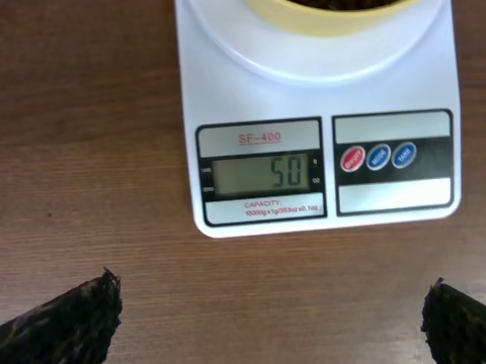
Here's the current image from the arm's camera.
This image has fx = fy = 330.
So how far away from us is the scale at (187,101) in this picture? (Unit: cm) Reply in plain English. The scale at (187,101) sits about 17.5 centimetres away.
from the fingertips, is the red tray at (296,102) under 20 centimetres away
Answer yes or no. I don't see the red tray anywhere in the frame.
